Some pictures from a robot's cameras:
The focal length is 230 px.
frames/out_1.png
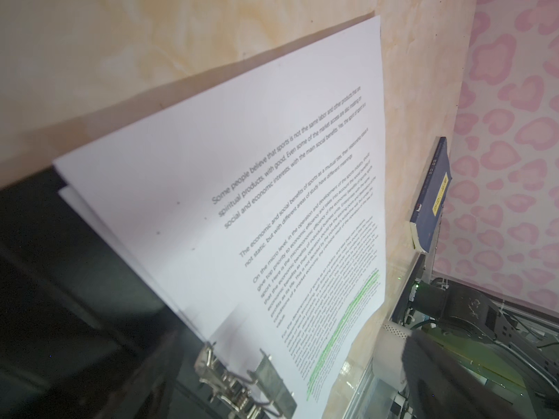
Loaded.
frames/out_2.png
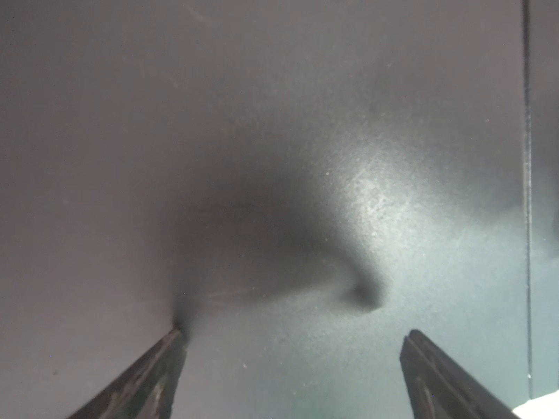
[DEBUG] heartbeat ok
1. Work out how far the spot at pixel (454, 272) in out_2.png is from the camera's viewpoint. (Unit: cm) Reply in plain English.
Looks like 10.0 cm.
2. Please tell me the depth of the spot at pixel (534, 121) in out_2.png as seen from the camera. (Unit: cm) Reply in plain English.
Roughly 7.6 cm from the viewpoint.
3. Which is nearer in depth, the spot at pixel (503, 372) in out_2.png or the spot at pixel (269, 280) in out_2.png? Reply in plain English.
The spot at pixel (269, 280) in out_2.png is closer to the camera.
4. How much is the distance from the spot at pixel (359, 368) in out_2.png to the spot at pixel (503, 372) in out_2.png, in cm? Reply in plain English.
Around 10.1 cm.
